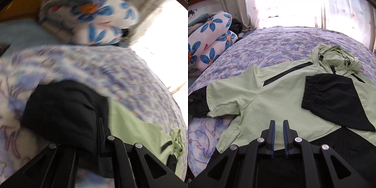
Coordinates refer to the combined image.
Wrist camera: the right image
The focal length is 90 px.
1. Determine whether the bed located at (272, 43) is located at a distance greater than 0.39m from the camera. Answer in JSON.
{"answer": true}
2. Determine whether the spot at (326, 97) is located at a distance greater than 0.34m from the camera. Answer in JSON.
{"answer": false}
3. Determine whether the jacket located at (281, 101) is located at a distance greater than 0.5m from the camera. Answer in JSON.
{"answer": false}
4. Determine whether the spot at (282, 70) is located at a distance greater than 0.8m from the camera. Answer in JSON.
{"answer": false}
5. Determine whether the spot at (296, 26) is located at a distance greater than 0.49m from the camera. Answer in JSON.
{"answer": true}
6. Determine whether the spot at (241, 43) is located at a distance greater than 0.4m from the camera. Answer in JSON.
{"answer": true}
